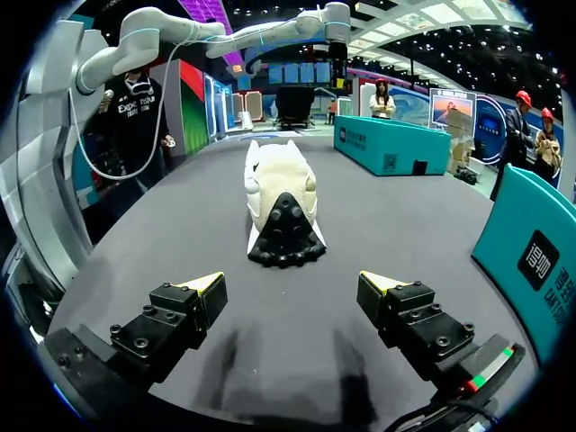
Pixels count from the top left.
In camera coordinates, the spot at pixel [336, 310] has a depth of 15.4 cm.
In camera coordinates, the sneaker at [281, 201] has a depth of 17.3 cm.
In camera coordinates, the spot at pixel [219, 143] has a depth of 100.9 cm.
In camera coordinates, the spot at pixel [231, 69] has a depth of 546.9 cm.
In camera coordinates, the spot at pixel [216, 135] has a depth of 603.2 cm.
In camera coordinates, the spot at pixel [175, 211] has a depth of 32.1 cm.
